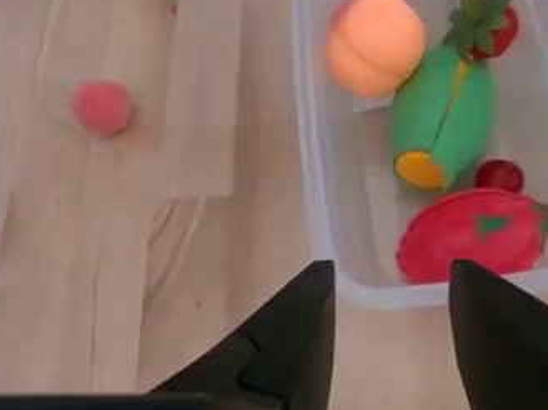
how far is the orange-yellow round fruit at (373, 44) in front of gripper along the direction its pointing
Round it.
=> 16 cm.
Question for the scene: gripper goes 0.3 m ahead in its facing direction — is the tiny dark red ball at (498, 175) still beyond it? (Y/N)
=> N.
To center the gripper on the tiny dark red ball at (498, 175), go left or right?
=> Right.
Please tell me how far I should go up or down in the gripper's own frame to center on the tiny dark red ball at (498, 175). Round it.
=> 3 cm down.
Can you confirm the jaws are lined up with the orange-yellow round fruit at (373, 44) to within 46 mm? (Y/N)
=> Y.
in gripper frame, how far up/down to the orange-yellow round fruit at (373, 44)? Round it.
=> 3 cm up.
